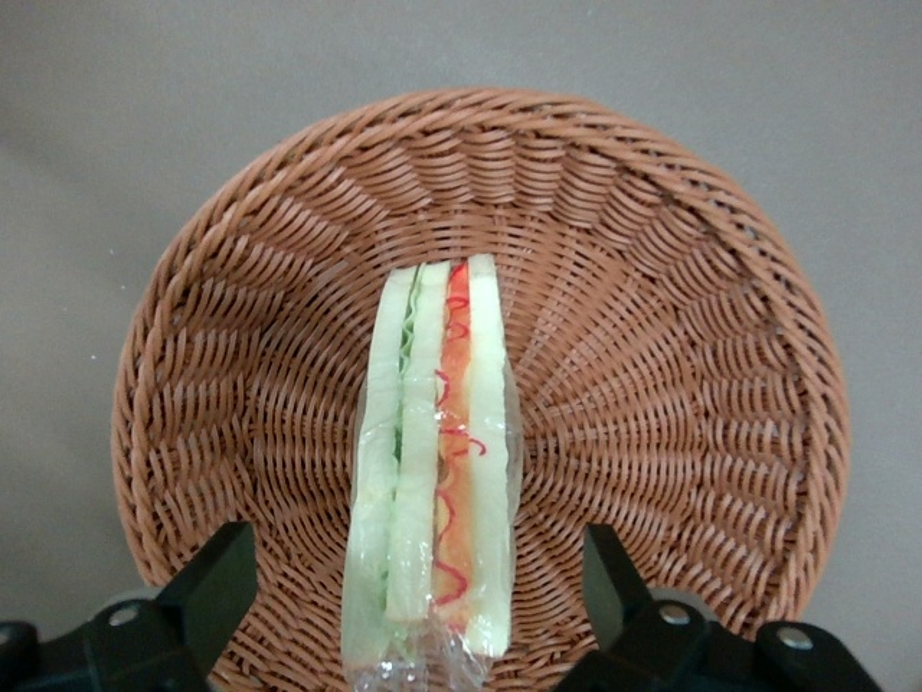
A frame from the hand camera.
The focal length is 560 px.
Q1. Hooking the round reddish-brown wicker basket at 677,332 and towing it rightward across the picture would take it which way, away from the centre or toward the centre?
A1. away from the centre

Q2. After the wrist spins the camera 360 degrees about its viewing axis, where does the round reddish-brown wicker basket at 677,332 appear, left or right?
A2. right

